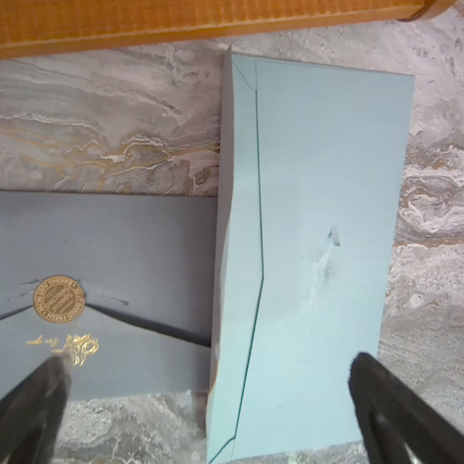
> Would sliding the light blue envelope at x=315, y=239 leftward in the image start closing the horizontal gap to the round gold seal at x=59, y=298?
Yes.
> If I tell a helper to swap the light blue envelope at x=315, y=239 with the round gold seal at x=59, y=298, in which direction would they carry the round gold seal at x=59, y=298 across the image, left or right?
Right.
